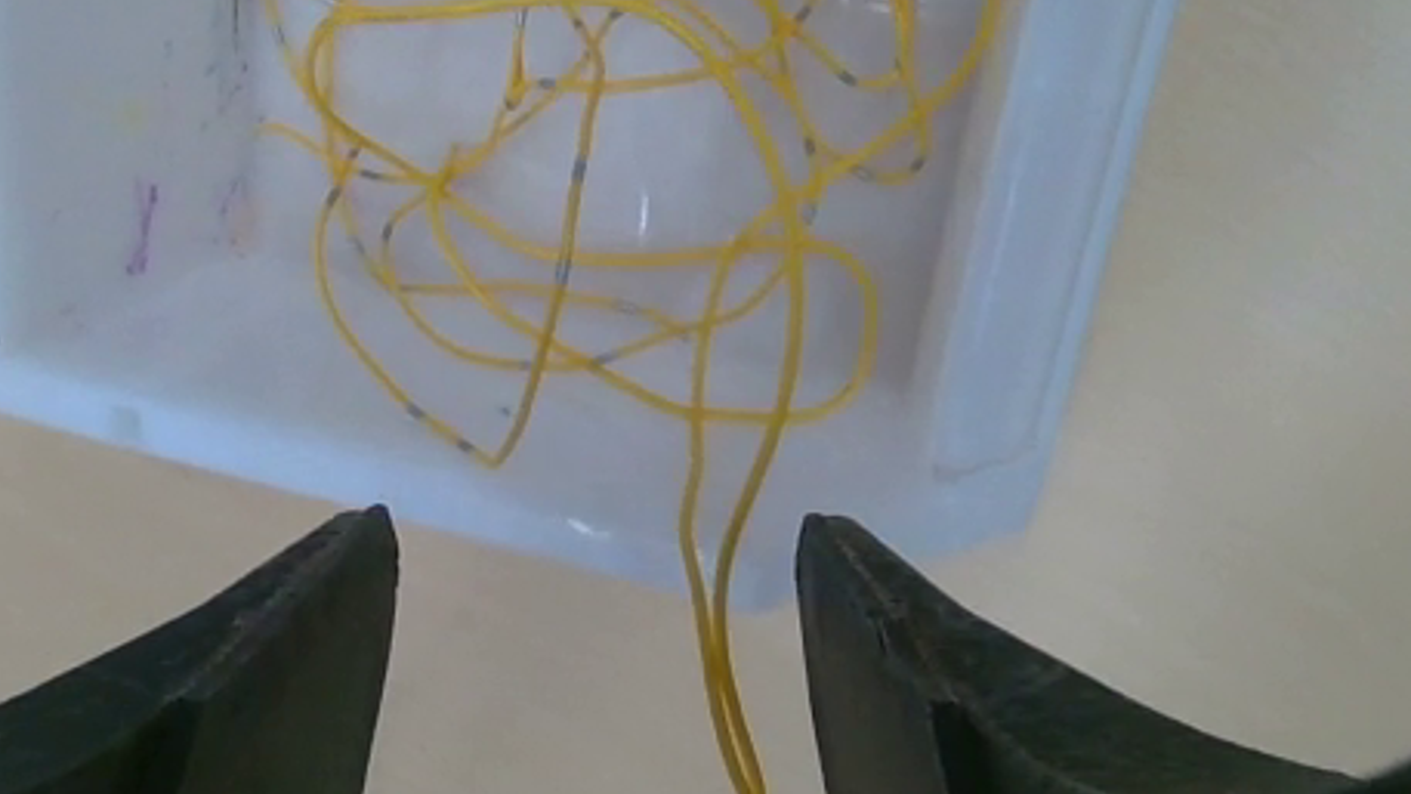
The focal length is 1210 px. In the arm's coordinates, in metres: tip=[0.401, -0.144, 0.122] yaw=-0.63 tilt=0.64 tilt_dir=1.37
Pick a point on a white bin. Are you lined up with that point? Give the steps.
White bin: at (1094, 165)
Going straight down, the gripper lands at: (754, 333)
Offset right in the picture ≈ 0.058 m
Offset up in the picture ≈ 0.038 m
Picture right, in the arm's axes = (cos(yaw), sin(yaw)) = (cos(-0.63), sin(-0.63)) = (0.808, -0.589)
Picture up, in the arm's axes = (-sin(yaw), cos(yaw)) = (0.589, 0.808)
Move = offset right * picture right + offset up * picture up = 0.058 * (0.808, -0.589) + 0.038 * (0.589, 0.808) = (0.069, -0.003) m
Goal = tip + move = (0.401, -0.144) + (0.069, -0.003) = (0.470, -0.147) m
Length of the move = sqrt(0.069^2 + (-0.003)^2) = 0.069 m
Lined up (within 0.02 m)? 0.069 >= 0.02, so no
